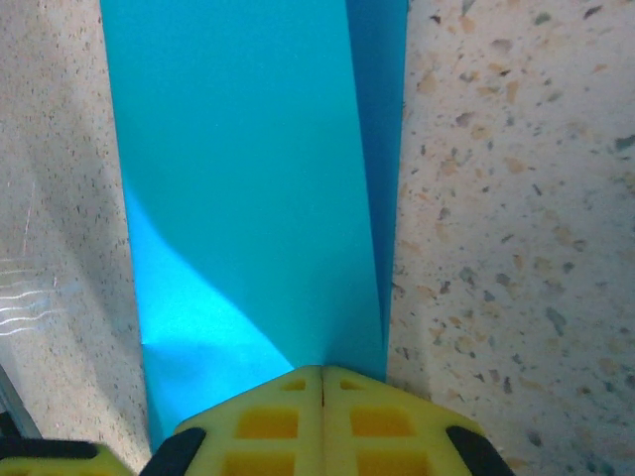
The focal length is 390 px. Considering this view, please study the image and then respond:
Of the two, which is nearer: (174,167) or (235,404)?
(235,404)

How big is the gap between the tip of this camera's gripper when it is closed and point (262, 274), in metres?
0.032

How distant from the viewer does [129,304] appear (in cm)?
16.9

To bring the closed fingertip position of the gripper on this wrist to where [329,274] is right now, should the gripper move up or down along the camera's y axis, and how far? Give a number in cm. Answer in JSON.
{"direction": "up", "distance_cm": 2.7}

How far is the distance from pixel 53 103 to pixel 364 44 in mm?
214

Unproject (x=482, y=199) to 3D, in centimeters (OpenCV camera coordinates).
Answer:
(2.8, -0.7, 6.7)

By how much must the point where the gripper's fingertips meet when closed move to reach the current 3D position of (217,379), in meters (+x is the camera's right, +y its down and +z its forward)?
(-0.033, 0.008, 0.027)

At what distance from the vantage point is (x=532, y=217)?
0.062m

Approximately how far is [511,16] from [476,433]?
2.64 inches

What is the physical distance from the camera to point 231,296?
0.110 m

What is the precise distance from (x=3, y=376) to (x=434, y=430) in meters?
0.491

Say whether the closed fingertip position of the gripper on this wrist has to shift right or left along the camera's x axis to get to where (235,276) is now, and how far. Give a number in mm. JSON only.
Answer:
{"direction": "left", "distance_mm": 25}

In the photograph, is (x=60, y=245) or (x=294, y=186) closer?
(x=294, y=186)

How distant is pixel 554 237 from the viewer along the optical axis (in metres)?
0.060

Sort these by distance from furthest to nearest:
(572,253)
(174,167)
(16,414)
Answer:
(16,414) > (174,167) > (572,253)

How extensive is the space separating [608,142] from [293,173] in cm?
5.9

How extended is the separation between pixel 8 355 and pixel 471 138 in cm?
45.7

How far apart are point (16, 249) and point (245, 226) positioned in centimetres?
30.2

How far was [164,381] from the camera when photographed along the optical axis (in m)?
0.140

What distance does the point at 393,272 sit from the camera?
8.0 cm

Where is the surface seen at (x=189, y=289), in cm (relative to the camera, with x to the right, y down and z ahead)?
(-4.2, 1.5, 12.4)

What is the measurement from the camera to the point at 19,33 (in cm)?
24.5

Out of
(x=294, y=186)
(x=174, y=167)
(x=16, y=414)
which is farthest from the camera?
(x=16, y=414)

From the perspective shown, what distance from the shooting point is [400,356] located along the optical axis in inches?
3.18

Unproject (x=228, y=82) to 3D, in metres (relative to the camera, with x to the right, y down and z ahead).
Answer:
(-0.023, -0.040, 0.097)

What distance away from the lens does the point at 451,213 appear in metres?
0.071

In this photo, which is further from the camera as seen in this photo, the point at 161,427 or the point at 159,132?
the point at 161,427
